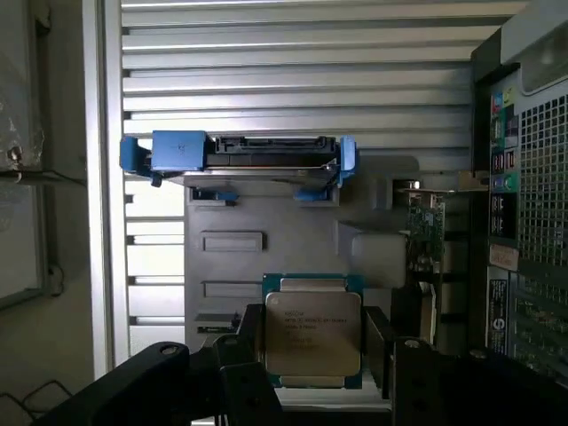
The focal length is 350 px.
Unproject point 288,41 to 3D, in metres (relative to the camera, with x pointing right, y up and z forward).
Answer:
(0.005, 0.165, 0.326)

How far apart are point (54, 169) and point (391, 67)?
1214mm

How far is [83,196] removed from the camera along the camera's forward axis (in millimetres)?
1166

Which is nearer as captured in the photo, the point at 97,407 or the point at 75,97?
the point at 97,407

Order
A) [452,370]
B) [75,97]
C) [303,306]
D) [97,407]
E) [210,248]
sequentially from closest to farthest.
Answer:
[97,407] → [452,370] → [303,306] → [210,248] → [75,97]

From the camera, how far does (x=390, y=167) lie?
32.2 cm

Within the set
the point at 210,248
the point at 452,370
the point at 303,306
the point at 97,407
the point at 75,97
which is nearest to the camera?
the point at 97,407

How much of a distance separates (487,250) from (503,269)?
25 millimetres

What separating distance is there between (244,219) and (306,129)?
10.3 cm

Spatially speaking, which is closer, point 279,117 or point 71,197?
point 279,117

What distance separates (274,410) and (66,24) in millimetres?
1465

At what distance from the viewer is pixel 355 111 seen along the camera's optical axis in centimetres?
32.6

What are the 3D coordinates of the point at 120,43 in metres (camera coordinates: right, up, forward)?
(-0.156, 0.167, 0.331)

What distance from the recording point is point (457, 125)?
0.323 m

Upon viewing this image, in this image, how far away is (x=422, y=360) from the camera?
0.303ft

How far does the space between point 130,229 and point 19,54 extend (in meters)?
1.100

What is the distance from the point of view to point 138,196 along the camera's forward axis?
338mm

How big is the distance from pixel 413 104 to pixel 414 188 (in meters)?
0.106

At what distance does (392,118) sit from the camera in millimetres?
325

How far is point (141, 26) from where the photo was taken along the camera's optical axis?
332 mm

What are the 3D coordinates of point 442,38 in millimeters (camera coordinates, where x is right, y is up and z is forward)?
(147, 165, 319)

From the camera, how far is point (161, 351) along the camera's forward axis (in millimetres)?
98

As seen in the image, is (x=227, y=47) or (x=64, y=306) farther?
(x=64, y=306)
